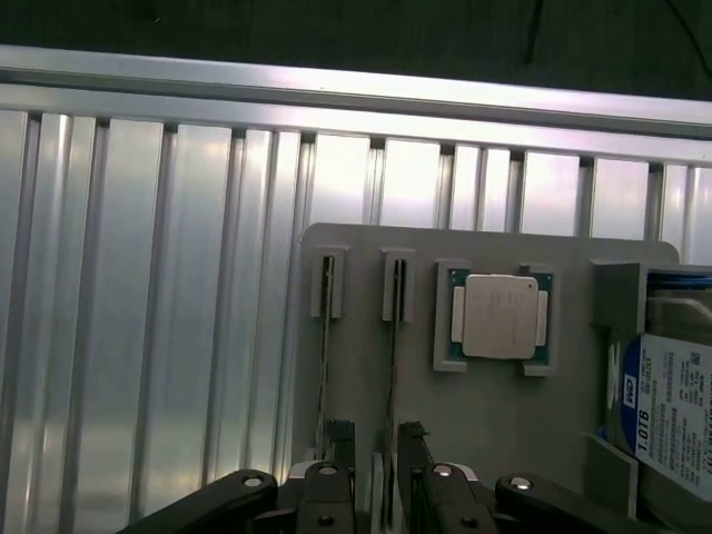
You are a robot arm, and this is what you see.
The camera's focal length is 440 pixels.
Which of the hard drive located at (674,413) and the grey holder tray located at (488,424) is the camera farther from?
the grey holder tray
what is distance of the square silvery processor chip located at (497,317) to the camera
~22.5 cm
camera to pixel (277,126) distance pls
~25.2 cm
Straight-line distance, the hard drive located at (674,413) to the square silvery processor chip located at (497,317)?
~8.3 cm
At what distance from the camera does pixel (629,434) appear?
~21.0 cm
